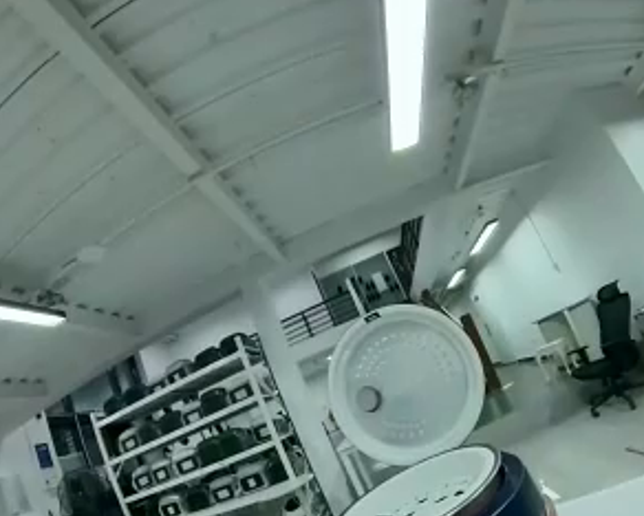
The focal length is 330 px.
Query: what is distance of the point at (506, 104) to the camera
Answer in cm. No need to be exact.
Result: Approx. 271 cm.
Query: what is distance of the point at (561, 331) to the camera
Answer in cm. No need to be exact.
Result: Approx. 346 cm.
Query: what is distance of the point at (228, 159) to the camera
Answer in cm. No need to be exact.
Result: Approx. 227 cm.
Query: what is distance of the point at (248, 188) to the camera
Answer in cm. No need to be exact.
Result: Approx. 278 cm.
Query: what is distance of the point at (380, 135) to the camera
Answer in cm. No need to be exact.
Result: Approx. 276 cm.
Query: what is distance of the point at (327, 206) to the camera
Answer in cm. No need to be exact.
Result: Approx. 345 cm.
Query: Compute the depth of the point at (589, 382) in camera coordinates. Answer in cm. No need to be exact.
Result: Approx. 254 cm.
